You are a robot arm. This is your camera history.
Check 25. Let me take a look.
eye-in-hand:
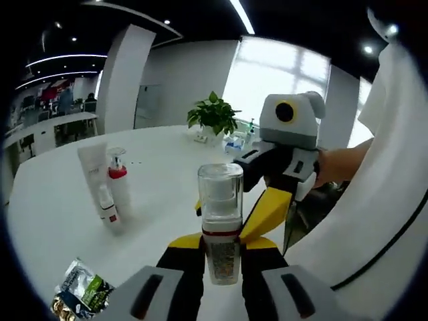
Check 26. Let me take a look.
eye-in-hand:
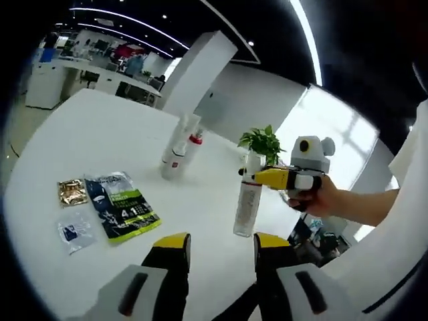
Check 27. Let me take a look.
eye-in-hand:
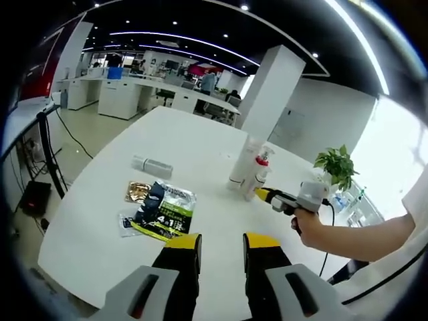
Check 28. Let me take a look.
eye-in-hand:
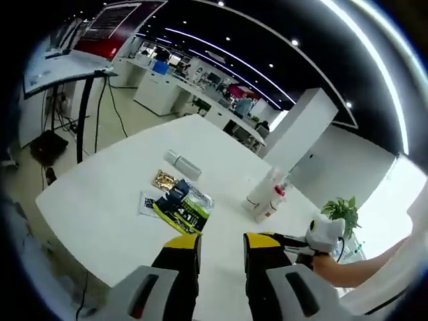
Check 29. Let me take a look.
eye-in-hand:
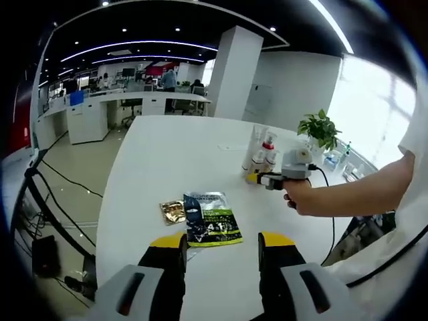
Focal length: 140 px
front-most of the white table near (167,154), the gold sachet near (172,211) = The gold sachet.
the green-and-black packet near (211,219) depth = 30.6 cm.
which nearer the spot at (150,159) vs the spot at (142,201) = The spot at (142,201).
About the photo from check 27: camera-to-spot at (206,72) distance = 408.9 cm.
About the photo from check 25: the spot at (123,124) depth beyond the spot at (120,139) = 153.9 cm.
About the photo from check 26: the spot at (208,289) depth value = 17.4 cm.
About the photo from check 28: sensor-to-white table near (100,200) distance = 18.5 cm.
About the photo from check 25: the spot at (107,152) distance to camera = 21.2 cm.
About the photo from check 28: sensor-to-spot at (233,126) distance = 349.8 cm.
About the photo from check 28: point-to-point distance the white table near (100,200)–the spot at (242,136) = 355.6 cm.
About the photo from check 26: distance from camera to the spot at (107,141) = 31.1 cm.
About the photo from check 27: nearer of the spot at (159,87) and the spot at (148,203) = The spot at (148,203).
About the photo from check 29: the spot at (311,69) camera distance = 181.2 cm.
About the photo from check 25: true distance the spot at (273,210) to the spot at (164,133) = 113.8 cm.
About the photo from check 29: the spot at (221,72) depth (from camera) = 231.0 cm.
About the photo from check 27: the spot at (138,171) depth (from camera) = 34.2 cm.
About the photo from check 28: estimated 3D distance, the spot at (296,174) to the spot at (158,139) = 362.6 cm.
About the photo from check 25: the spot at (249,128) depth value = 122.5 cm.
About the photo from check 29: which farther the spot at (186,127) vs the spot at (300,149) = The spot at (186,127).
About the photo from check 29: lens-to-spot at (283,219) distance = 35.1 cm.
